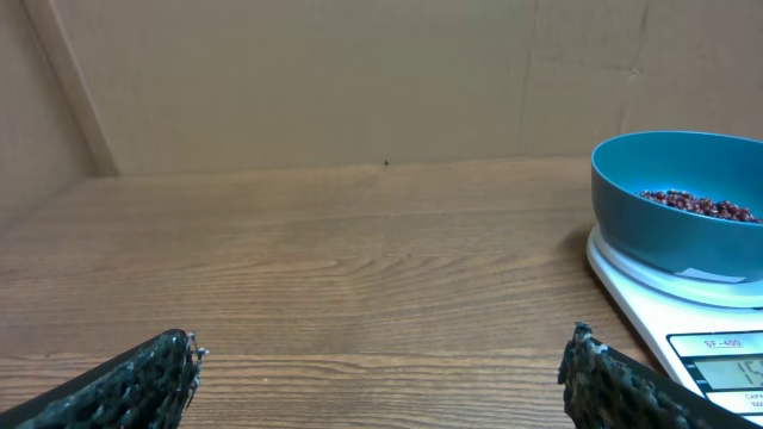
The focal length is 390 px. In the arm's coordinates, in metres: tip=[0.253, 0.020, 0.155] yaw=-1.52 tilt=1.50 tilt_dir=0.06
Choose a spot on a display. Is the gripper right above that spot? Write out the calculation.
Display: pixel (734, 373)
Where the gripper would land: below the picture
Gap right in the picture ≈ 0.214 m
Gap up in the picture ≈ 0.096 m
Picture right, in the arm's axes = (cos(yaw), sin(yaw)) = (cos(-1.52), sin(-1.52)) = (0.051, -0.999)
Picture up, in the arm's axes = (-sin(yaw), cos(yaw)) = (0.999, 0.051)
Move = gap right × picture right + gap up × picture up = 0.214 × (0.051, -0.999) + 0.096 × (0.999, 0.051) = (0.107, -0.209) m
Target = tip + move = (0.253, 0.020) + (0.107, -0.209) = (0.360, -0.189) m
Distance to move = √(0.107² + (-0.209)²) = 0.235 m
Lined up (within 0.02 m)? 0.235 ≥ 0.02, so no
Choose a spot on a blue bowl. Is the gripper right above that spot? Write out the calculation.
Blue bowl: pixel (698, 246)
Where the gripper would land: below the picture
Gap right in the picture ≈ 0.208 m
Gap up in the picture ≈ 0.151 m
Picture right, in the arm's axes = (cos(yaw), sin(yaw)) = (cos(-1.52), sin(-1.52)) = (0.051, -0.999)
Picture up, in the arm's axes = (-sin(yaw), cos(yaw)) = (0.999, 0.051)
Move = gap right × picture right + gap up × picture up = 0.208 × (0.051, -0.999) + 0.151 × (0.999, 0.051) = (0.161, -0.200) m
Target = tip + move = (0.253, 0.020) + (0.161, -0.200) = (0.414, -0.180) m
Distance to move = √(0.161² + (-0.200)²) = 0.257 m
Lined up (within 0.02 m)? 0.257 ≥ 0.02, so no
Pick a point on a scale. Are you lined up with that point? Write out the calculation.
Scale: pixel (695, 317)
Where the gripper would land: below the picture
Gap right in the picture ≈ 0.217 m
Gap up in the picture ≈ 0.139 m
Picture right, in the arm's axes = (cos(yaw), sin(yaw)) = (cos(-1.52), sin(-1.52)) = (0.051, -0.999)
Picture up, in the arm's axes = (-sin(yaw), cos(yaw)) = (0.999, 0.051)
Move = gap right × picture right + gap up × picture up = 0.217 × (0.051, -0.999) + 0.139 × (0.999, 0.051) = (0.150, -0.210) m
Target = tip + move = (0.253, 0.020) + (0.150, -0.210) = (0.403, -0.190) m
Distance to move = √(0.150² + (-0.210)²) = 0.258 m
Lined up (within 0.02 m)? 0.258 ≥ 0.02, so no
